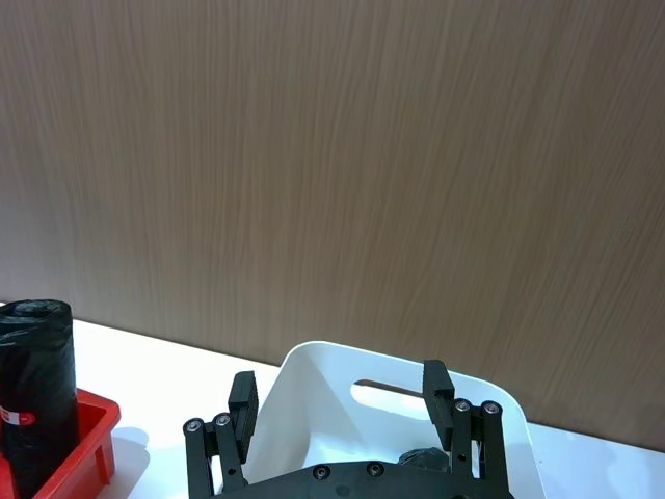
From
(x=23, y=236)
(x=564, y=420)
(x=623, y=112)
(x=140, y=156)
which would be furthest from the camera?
(x=23, y=236)

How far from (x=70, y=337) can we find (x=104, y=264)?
0.685 feet

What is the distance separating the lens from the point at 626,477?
0.406 meters

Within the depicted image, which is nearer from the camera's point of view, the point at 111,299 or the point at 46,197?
the point at 46,197

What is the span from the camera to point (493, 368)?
17.09 inches

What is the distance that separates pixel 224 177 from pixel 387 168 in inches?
6.17

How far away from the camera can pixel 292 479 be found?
111mm

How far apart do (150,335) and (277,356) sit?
16.6cm

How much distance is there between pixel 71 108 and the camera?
0.397 metres

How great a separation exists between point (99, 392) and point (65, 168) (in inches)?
9.34

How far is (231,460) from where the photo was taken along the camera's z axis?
0.409ft

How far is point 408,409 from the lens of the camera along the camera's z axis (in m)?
0.448

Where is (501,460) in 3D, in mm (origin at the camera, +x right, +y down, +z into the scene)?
(51, 63, 122)

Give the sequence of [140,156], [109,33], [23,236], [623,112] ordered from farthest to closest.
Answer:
[23,236] → [140,156] → [109,33] → [623,112]

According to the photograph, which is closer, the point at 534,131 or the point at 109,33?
the point at 534,131

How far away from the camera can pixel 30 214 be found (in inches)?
18.16

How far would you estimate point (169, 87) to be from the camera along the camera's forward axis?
1.216 feet

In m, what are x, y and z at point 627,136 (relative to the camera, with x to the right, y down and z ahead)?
(0.231, -0.088, 0.315)

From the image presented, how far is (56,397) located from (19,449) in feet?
0.145

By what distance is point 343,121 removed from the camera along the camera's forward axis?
35.4cm

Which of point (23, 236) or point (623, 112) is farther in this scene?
point (23, 236)

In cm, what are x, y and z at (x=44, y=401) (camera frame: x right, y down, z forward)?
(-19.9, 10.5, 28.1)

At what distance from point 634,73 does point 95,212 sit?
510mm
